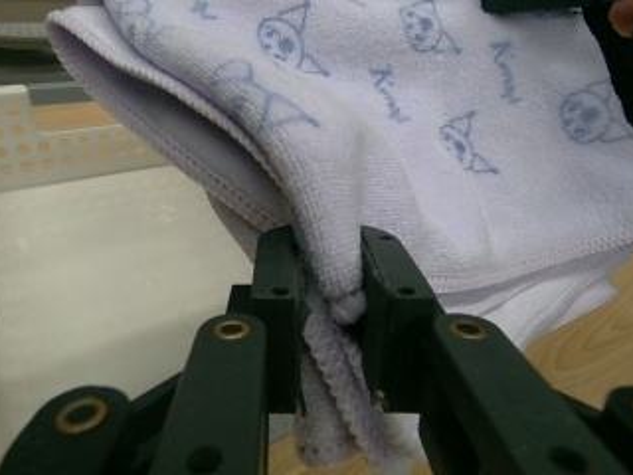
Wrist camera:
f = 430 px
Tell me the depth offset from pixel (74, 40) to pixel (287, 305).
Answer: About -1.3 inches.
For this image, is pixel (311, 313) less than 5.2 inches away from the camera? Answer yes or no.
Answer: Yes.
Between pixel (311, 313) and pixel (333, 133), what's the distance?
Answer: About 1.6 inches.
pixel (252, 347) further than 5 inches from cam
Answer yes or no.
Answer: No.
